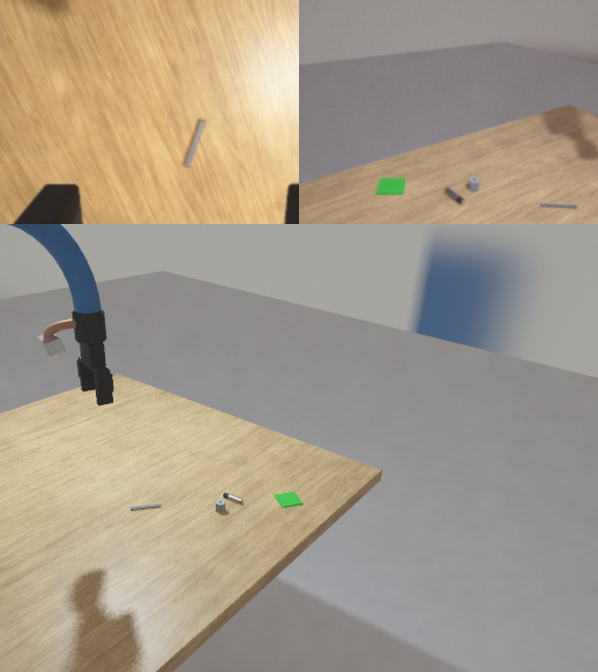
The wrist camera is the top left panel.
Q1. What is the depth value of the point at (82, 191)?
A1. 15.8 inches

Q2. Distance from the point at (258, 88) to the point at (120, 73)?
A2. 5.7 inches

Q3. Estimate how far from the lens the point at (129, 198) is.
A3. 15.6 inches

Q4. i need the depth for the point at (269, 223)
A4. 15.0 inches

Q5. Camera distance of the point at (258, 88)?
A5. 13.2 inches

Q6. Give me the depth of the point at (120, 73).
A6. 13.9 inches

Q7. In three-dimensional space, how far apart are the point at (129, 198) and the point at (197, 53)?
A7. 7.5 inches

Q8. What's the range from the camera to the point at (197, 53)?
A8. 13.2 inches

